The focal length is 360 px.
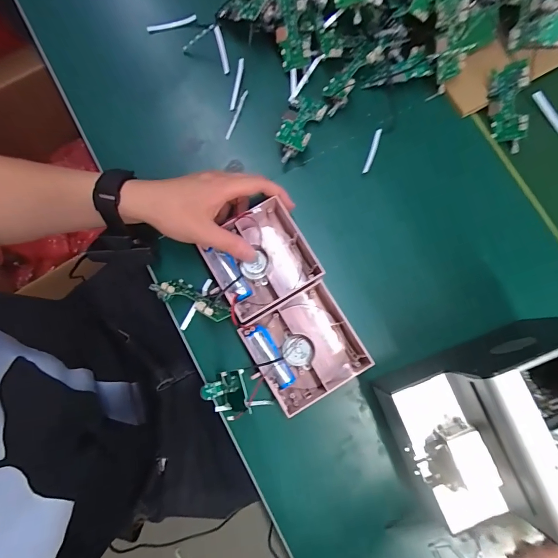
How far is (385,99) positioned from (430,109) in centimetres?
5.7

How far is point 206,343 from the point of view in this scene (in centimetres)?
40.8

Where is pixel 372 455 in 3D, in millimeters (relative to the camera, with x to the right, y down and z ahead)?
(102, 192, 396)

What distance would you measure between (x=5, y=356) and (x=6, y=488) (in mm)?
91

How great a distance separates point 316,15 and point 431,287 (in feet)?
1.33

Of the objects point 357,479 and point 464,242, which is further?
point 464,242

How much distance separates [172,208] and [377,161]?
0.905 feet

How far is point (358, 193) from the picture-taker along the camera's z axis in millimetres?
512

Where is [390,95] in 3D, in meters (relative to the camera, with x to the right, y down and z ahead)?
(0.138, -0.227, 0.450)

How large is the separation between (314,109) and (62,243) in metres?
0.89

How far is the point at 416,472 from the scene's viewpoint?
329mm

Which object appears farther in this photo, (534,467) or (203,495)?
(203,495)

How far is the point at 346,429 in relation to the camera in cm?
39.4

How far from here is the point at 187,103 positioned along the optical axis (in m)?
0.92

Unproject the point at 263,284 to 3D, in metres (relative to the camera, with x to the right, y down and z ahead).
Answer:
(-0.018, 0.006, 0.402)

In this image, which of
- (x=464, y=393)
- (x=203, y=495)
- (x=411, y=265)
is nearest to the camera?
(x=464, y=393)

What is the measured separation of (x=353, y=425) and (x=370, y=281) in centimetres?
25.6

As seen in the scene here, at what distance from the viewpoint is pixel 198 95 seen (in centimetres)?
89.2

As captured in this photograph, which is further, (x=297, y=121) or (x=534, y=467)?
(x=297, y=121)

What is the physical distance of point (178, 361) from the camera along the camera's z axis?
537mm

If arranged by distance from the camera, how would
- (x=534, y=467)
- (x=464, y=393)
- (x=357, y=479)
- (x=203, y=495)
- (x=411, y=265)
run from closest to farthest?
1. (x=534, y=467)
2. (x=464, y=393)
3. (x=357, y=479)
4. (x=203, y=495)
5. (x=411, y=265)

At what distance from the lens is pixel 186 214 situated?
1.181 feet

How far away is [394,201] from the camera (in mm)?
522
